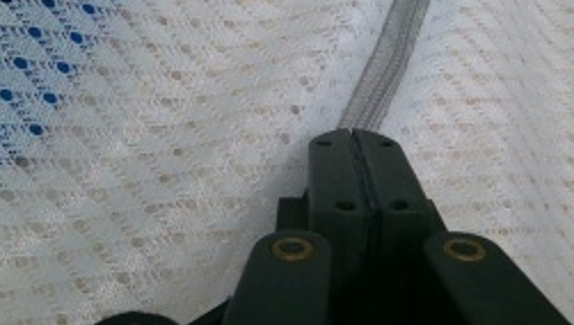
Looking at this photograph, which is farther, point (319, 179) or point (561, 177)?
point (561, 177)

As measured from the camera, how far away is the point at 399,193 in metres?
0.080

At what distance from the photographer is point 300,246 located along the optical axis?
0.070m

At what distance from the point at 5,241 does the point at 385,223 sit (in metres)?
0.078

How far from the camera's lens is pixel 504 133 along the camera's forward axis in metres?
0.125

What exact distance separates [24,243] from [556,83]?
0.458 ft

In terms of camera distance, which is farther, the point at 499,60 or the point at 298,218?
the point at 499,60

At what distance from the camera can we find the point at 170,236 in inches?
4.09

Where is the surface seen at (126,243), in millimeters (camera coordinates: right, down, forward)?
(-34, 17, 106)

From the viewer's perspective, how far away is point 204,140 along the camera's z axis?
0.113 m

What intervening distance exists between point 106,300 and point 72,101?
45 mm

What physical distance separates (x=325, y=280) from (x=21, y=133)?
3.17 inches

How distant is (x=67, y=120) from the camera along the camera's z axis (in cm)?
11.3

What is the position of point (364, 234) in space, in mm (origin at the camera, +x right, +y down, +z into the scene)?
(12, 11, 76)

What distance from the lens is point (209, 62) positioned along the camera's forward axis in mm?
124

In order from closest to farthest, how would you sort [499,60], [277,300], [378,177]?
[277,300], [378,177], [499,60]

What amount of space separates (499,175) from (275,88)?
6.0 cm

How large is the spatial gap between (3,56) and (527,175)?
0.417 feet

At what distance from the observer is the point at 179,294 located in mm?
99

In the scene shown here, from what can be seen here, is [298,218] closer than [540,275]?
Yes

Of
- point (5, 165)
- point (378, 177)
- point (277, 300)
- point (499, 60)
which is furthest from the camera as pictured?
point (499, 60)

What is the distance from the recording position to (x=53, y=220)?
10.6 cm

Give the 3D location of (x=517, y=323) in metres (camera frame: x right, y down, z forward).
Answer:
(0.026, 0.018, 0.054)
